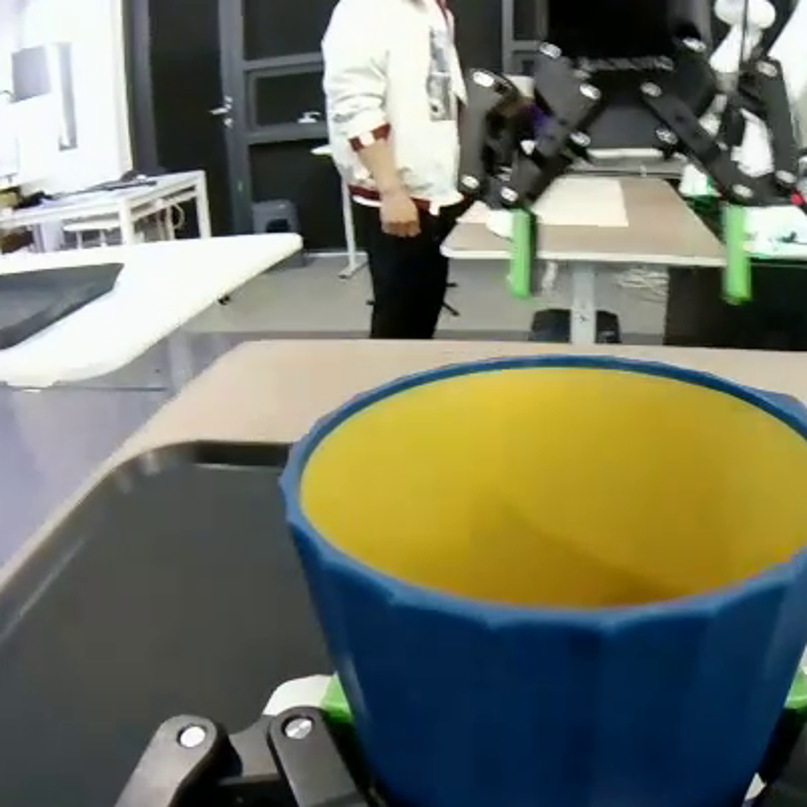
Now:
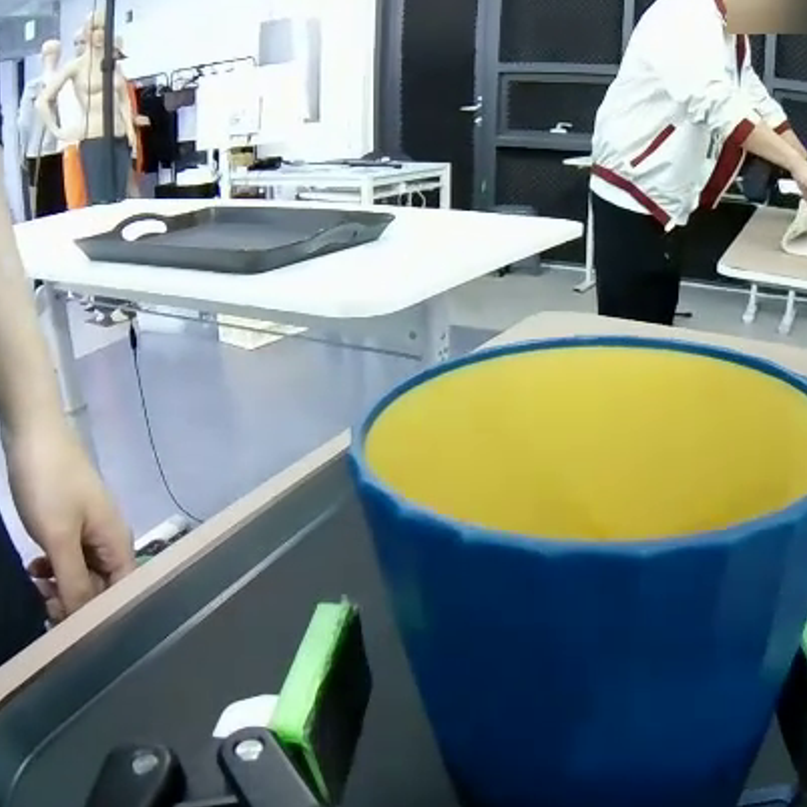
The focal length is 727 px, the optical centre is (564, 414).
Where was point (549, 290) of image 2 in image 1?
[313, 282]
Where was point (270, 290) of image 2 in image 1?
[23, 361]
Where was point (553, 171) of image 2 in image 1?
[304, 161]
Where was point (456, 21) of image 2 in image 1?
[200, 25]
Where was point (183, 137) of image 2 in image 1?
out of view
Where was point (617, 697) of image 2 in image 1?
moved
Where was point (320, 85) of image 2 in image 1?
[73, 109]
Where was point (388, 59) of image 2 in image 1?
[137, 72]
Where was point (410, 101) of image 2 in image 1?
[161, 112]
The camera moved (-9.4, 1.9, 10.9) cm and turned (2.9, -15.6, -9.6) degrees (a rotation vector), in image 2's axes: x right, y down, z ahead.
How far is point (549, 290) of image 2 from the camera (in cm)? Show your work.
In image 1: (313, 282)
Lens distortion: too large to triangulate
Depth by eye ~ 429.5 cm
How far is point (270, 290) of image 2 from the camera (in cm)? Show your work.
In image 1: (23, 361)
Lens distortion: too large to triangulate
Depth by eye ~ 68.8 cm
